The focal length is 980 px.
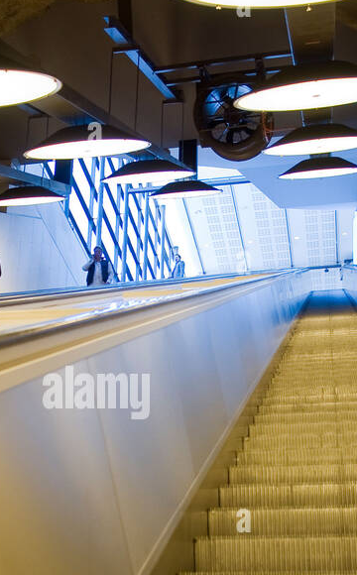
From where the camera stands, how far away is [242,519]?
4.62 meters

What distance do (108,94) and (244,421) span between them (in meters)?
12.8

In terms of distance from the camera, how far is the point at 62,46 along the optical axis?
17374 millimetres

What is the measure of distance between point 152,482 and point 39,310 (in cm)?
138

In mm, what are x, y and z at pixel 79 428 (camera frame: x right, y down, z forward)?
(-302, 432, 2990)

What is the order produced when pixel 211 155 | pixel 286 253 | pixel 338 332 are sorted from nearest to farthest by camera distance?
pixel 338 332, pixel 211 155, pixel 286 253

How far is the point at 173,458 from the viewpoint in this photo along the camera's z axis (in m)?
4.23

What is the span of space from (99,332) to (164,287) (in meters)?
6.06

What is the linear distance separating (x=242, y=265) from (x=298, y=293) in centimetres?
2146

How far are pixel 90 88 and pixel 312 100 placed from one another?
946 centimetres

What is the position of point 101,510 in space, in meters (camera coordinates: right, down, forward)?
(-0.24, 0.69, 2.99)

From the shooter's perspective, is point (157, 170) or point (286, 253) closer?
point (157, 170)

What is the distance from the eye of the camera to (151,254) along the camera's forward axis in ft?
119

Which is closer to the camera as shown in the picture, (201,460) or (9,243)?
(201,460)

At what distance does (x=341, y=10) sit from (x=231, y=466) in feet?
34.4

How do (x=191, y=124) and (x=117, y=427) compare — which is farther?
(x=191, y=124)

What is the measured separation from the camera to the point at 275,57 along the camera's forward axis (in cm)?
1768

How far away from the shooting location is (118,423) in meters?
3.45

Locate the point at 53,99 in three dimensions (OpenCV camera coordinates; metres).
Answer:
(-1.44, -2.11, 11.58)

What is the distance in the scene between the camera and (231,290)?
25.9ft

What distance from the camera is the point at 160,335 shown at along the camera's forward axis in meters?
4.60

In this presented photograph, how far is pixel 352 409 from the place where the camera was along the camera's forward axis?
731 cm

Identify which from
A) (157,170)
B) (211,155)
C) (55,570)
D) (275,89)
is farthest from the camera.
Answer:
(211,155)
